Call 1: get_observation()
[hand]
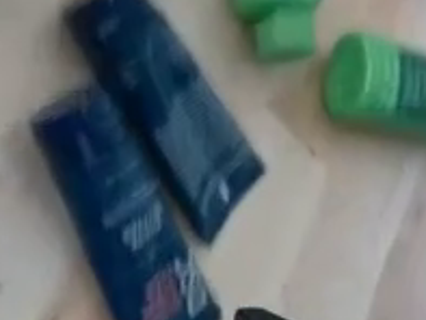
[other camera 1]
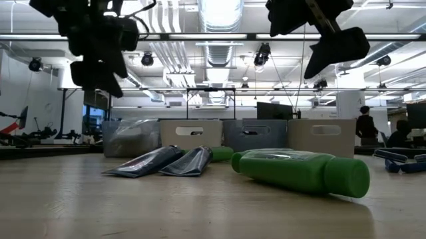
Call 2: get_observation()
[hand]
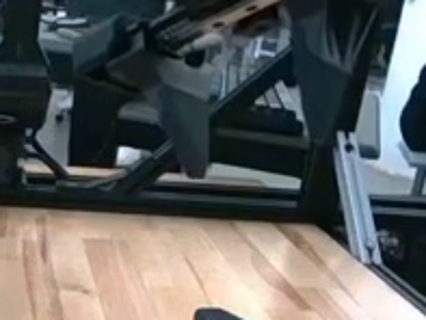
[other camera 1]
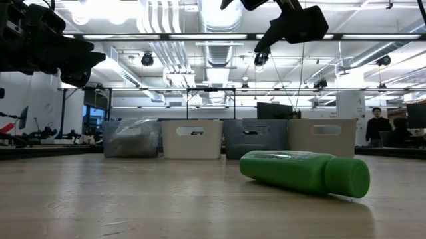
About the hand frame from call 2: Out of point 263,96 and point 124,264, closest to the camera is point 124,264.
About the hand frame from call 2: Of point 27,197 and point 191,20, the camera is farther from point 27,197.
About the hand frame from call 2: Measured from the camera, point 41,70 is 69.6 cm away.
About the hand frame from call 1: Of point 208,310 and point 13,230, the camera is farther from point 208,310.
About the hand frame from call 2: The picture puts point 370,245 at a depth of 72.0 cm.
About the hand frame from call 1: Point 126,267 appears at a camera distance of 23.2 cm.
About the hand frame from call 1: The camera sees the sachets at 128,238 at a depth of 23.0 cm.
